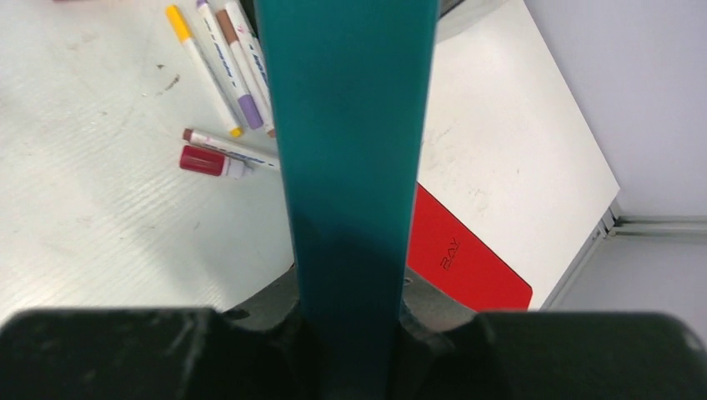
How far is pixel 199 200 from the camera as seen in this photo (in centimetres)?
31.8

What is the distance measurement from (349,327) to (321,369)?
18 millimetres

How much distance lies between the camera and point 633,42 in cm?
45.7

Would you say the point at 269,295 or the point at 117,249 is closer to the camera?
the point at 269,295

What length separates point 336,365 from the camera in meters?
0.090

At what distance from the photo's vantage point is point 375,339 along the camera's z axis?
85 mm

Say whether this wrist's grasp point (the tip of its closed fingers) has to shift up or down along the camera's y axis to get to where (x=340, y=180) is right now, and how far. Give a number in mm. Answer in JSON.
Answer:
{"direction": "up", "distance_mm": 22}

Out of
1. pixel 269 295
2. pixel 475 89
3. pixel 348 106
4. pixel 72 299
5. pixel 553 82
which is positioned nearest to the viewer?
pixel 348 106

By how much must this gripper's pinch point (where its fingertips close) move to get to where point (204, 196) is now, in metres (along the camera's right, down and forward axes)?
(-0.132, -0.024, 0.171)

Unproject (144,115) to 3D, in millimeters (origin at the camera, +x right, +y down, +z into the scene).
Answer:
(-178, -74, 303)

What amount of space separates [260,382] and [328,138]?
0.039 m

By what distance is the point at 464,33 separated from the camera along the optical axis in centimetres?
46.3

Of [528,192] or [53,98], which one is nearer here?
[53,98]

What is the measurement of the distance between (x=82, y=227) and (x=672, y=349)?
348 millimetres

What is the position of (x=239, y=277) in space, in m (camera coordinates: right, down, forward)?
(-0.105, 0.068, 0.329)

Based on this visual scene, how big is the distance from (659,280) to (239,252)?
58.7 cm

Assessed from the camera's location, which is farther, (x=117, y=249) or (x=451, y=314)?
(x=117, y=249)

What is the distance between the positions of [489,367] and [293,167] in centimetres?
4.1

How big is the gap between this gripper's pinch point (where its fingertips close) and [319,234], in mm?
82

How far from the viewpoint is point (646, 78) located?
473mm

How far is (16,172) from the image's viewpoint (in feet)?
0.871

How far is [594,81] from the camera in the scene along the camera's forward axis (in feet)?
1.710

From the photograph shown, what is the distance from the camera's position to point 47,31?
277 mm

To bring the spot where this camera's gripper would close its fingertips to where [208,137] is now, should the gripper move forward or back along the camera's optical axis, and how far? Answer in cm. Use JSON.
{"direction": "forward", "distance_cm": 16.6}

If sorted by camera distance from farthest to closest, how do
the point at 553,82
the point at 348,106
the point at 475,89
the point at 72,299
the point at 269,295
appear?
the point at 553,82 → the point at 475,89 → the point at 72,299 → the point at 269,295 → the point at 348,106

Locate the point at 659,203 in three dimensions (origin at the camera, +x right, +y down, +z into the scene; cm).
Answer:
(48.7, 0.1, 56.9)

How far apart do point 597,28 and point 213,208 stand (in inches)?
21.02
